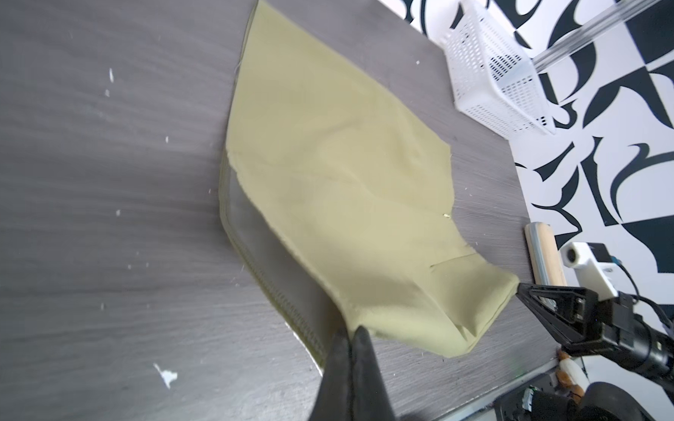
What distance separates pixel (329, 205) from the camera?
around 312 mm
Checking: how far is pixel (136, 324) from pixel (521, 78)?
around 1002 mm
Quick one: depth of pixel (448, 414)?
around 341 mm
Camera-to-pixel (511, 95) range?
around 755 mm
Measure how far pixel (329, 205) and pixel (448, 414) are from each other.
around 304 mm
